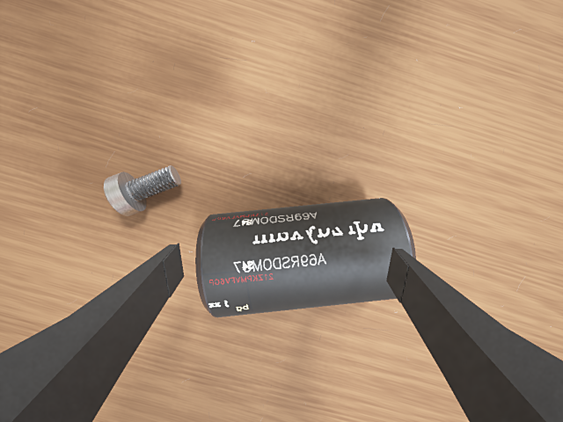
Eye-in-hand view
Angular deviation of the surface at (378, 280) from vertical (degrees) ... 70
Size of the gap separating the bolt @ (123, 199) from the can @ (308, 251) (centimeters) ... 4
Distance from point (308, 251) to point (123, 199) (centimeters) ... 13
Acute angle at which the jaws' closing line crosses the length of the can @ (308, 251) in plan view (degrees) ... 7
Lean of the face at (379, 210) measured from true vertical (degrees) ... 37
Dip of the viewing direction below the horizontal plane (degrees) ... 88
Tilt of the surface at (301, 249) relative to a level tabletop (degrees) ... 18
